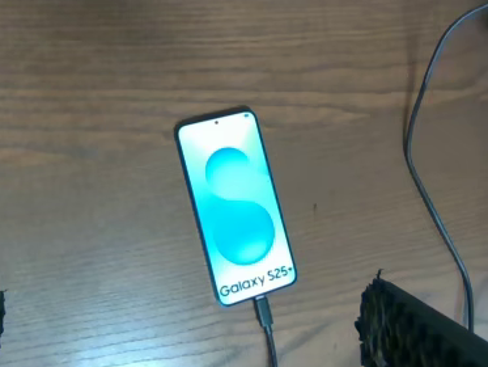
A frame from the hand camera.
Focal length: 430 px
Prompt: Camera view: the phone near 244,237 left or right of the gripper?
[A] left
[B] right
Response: B

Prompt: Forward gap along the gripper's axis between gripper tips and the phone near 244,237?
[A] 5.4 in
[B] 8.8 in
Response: B

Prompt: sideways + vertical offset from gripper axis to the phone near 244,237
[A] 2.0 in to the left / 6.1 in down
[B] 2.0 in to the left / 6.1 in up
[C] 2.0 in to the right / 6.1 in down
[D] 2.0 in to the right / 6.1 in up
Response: C

